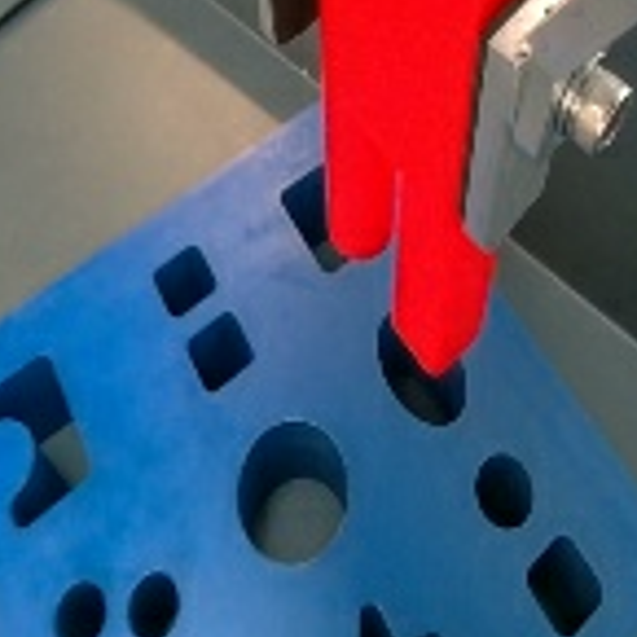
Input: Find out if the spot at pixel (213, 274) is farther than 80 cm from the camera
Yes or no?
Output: No.
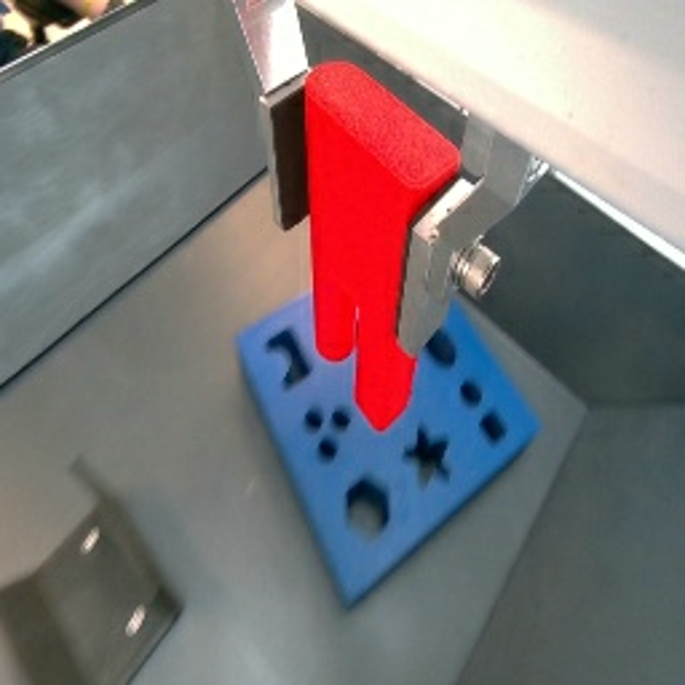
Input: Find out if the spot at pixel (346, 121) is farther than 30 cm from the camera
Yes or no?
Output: No.
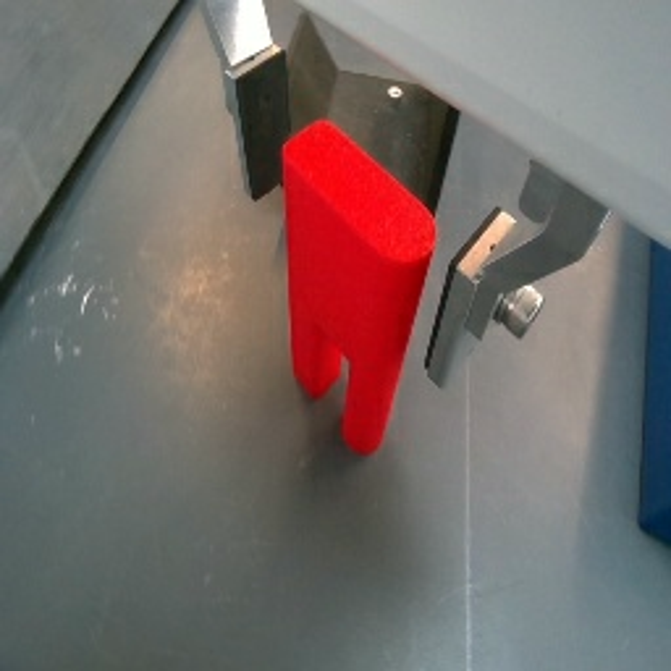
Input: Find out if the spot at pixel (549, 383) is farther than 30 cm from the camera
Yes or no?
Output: No.
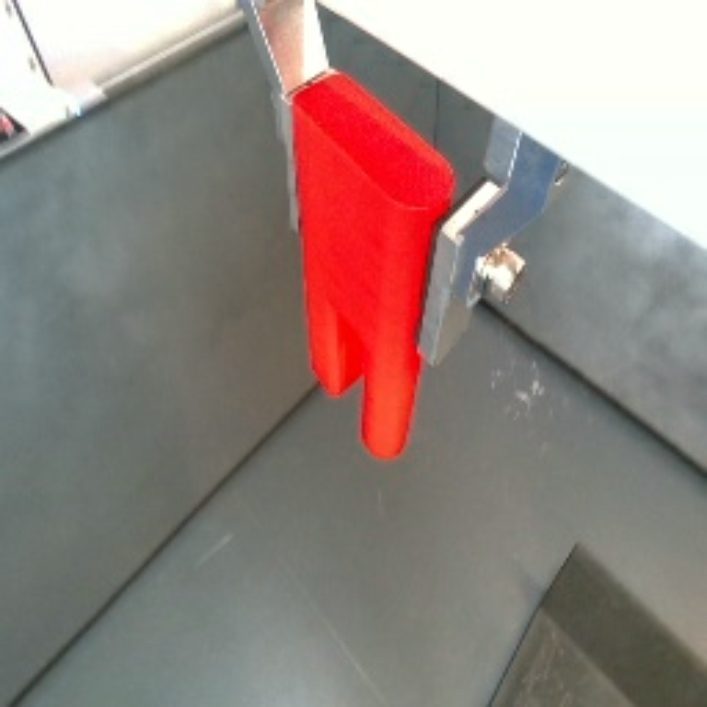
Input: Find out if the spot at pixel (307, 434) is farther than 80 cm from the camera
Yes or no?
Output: No.
